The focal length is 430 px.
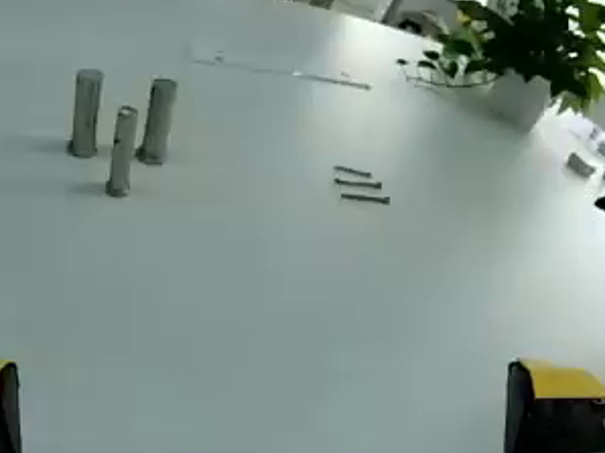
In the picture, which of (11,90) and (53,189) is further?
(11,90)

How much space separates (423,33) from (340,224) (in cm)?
186.7

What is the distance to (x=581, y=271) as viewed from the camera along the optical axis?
0.440m

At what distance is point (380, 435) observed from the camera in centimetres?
20.9

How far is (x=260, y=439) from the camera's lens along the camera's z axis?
186mm

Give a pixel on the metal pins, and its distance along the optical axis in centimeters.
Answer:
(122, 151), 25.3 centimeters

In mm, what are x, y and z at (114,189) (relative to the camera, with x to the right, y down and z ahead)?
(-126, -23, 269)

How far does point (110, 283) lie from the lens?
0.723 feet

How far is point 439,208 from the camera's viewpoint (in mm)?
424

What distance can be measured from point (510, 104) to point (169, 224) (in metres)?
0.830

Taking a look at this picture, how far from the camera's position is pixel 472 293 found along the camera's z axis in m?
0.332

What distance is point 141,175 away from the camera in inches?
11.80

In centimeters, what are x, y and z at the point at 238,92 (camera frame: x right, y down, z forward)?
(-7.2, -15.3, 47.1)

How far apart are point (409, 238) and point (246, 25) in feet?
1.823

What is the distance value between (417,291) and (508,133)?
0.624 metres

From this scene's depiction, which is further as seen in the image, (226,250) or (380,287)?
(380,287)

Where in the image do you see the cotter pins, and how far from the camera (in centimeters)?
(362, 185), 40.0 centimeters

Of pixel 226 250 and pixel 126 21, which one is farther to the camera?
pixel 126 21

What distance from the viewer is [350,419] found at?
212mm
